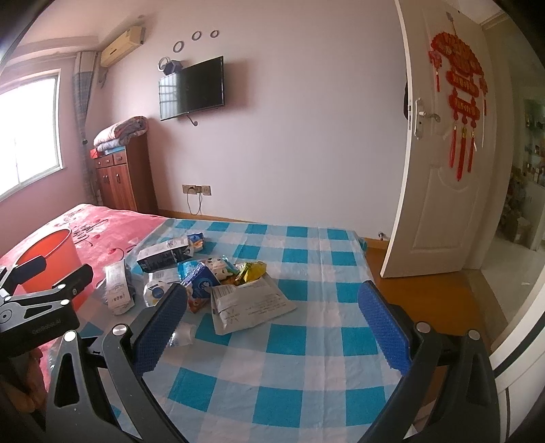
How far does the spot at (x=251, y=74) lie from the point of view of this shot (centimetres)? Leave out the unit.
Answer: 125.6
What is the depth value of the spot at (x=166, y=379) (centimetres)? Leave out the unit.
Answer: 20.2
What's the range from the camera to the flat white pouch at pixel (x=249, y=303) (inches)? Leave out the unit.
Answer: 12.3
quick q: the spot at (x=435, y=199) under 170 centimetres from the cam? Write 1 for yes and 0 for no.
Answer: 1
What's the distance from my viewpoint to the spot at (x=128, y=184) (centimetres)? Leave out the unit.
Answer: 175.4
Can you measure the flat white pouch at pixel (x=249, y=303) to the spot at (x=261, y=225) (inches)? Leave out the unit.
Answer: 12.5
